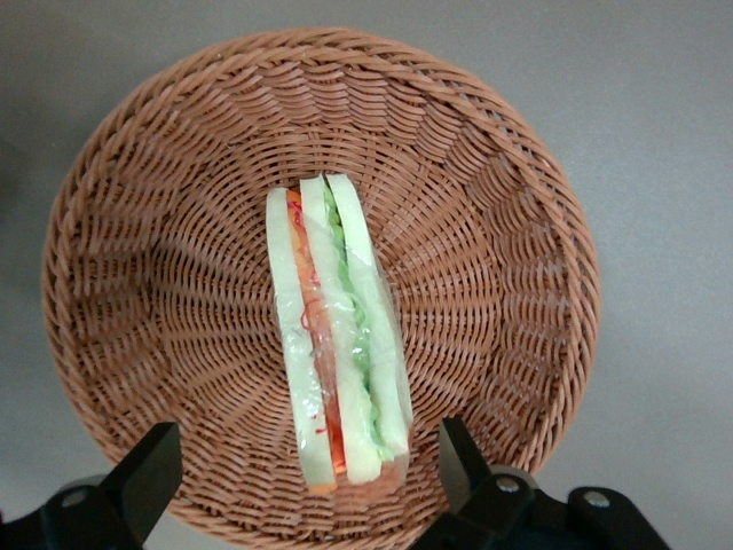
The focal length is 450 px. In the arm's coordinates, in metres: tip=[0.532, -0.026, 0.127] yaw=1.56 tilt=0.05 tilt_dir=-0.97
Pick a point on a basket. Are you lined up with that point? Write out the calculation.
Basket: at (158, 306)
Going straight down, the gripper lands at: (345, 381)
Gap right in the image ≈ -0.124 m
Gap up in the image ≈ 0.015 m
Image right, in the arm's axes = (cos(yaw), sin(yaw)) = (cos(1.56), sin(1.56)) = (0.011, 1.000)
Image up, in the arm's axes = (-sin(yaw), cos(yaw)) = (-1.000, 0.011)
Move = gap right · image right + gap up · image up = -0.124 · (0.011, 1.000) + 0.015 · (-1.000, 0.011) = (-0.016, -0.124) m
New position = tip + move = (0.532, -0.026) + (-0.016, -0.124) = (0.516, -0.150) m
Length of the move = √((-0.016)² + (-0.124)²) = 0.125 m
Lined up (within 0.02 m)? 0.125 ≥ 0.02, so no
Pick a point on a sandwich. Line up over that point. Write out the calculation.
Sandwich: at (339, 331)
Going straight down, the gripper lands at: (345, 381)
Gap right in the image ≈ -0.002 m
Gap up in the image ≈ 0.021 m
Image right, in the arm's axes = (cos(yaw), sin(yaw)) = (cos(1.56), sin(1.56)) = (0.011, 1.000)
Image up, in the arm's axes = (-sin(yaw), cos(yaw)) = (-1.000, 0.011)
Move = gap right · image right + gap up · image up = -0.002 · (0.011, 1.000) + 0.021 · (-1.000, 0.011) = (-0.021, -0.002) m
New position = tip + move = (0.532, -0.026) + (-0.021, -0.002) = (0.511, -0.028) m
Length of the move = √((-0.021)² + (-0.002)²) = 0.021 m
Lined up before the move (within 0.02 m)? 0.021 ≥ 0.02, so no
